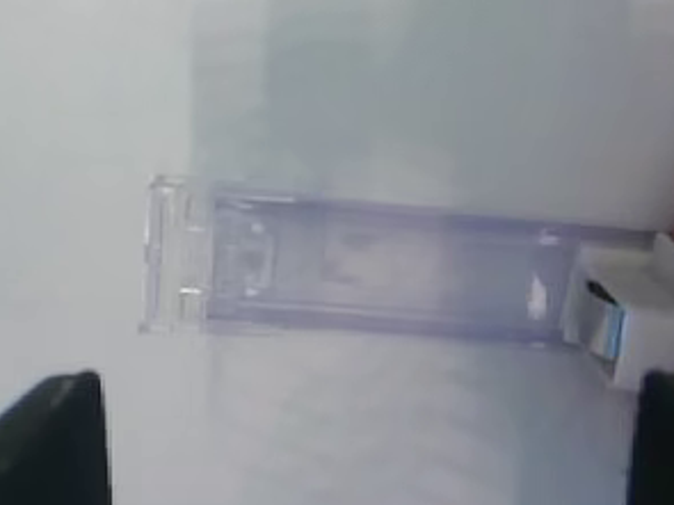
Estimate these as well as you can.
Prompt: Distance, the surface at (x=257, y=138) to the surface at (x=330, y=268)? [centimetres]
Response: I'd say 3.9 cm.

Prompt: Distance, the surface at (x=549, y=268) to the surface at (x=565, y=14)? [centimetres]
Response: I'd say 6.6 cm.

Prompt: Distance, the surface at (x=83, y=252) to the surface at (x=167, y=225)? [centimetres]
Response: I'd say 2.2 cm.

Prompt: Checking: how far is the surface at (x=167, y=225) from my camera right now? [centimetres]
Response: Its depth is about 28.2 cm.

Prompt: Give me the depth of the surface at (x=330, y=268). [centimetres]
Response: 28.8 cm, roughly.

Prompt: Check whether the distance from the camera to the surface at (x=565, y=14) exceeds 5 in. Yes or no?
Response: yes

